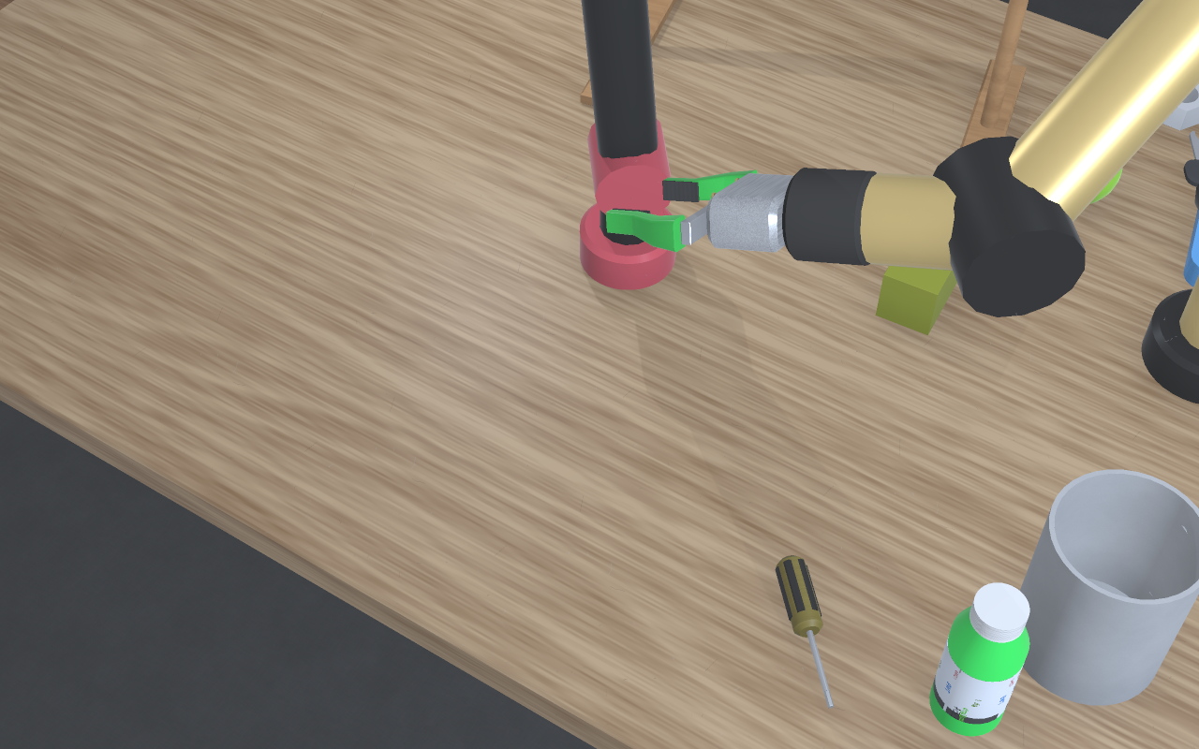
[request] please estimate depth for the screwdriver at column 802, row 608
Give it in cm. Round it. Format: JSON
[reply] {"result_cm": 98}
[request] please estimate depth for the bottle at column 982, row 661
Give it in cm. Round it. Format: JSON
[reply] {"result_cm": 89}
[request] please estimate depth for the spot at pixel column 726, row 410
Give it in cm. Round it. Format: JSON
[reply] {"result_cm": 110}
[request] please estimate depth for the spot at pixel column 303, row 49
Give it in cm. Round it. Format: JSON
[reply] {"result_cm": 134}
